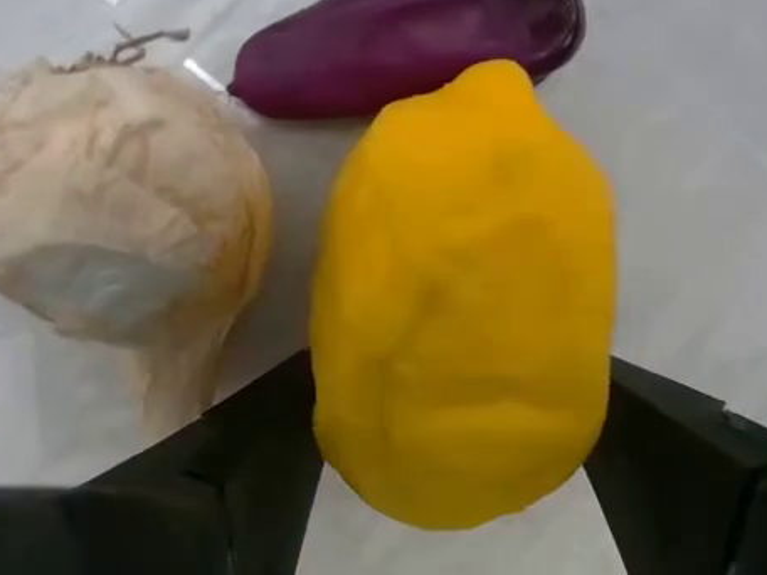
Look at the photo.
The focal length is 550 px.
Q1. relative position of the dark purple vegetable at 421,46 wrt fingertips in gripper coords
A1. 5 mm left, then 60 mm up, then 11 mm back

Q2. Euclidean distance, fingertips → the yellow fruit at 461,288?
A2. around 46 mm

